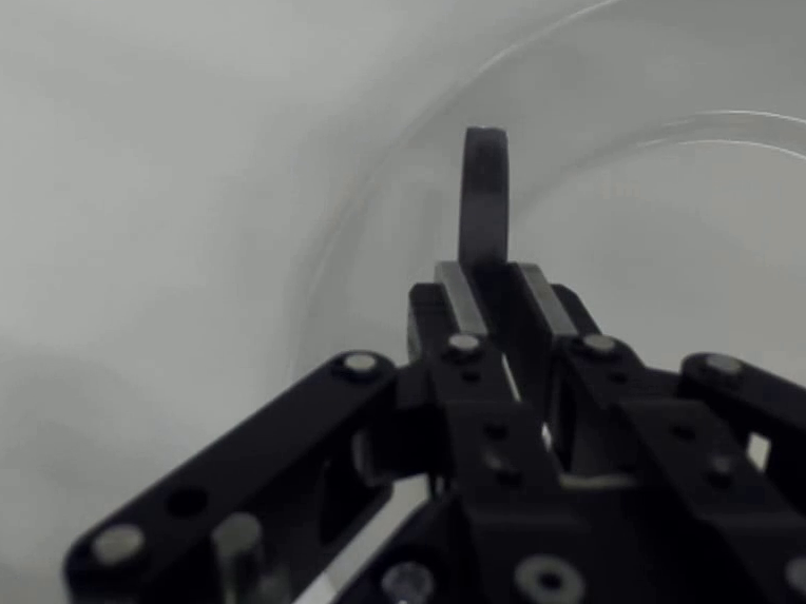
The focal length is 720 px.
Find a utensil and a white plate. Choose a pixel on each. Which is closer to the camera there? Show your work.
Utensil: pixel (484, 193), depth ≈ 17.1 cm
White plate: pixel (737, 267), depth ≈ 22.7 cm
Comparison: 17.1 < 22.7
Answer: utensil
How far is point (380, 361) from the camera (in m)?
0.12
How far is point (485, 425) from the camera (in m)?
0.10
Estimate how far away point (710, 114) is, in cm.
21.1
